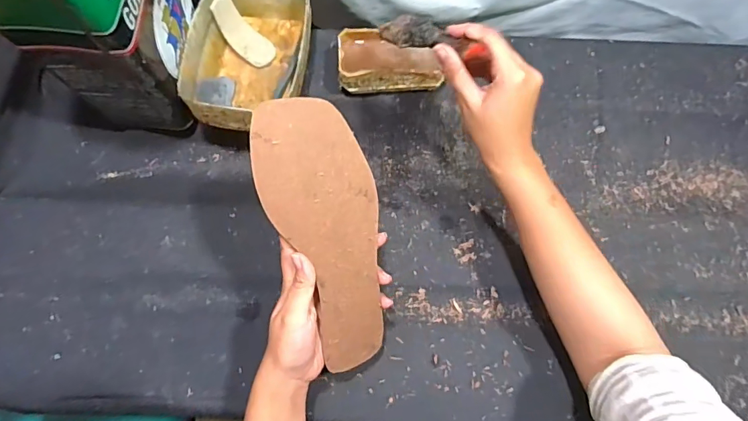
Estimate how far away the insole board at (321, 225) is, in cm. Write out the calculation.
Endpoints: (272, 99), (376, 353)
Physical size ≈ 22.5 cm
Size in the image = √((376 - 272)² + (353 - 99)²) = 274 px
Focal length ≈ 460 px
Depth = focal length · physical size / size in the image = 460 · 22.5 / 274 = 37.8 cm
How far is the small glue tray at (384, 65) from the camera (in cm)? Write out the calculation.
Endpoints: (337, 69), (441, 69)
Physical size ≈ 12.4 cm
Size in the image = 441 - 337 = 104 px
Depth = focal length · physical size / size in the image = 460 · 12.4 / 104 = 54.8 cm
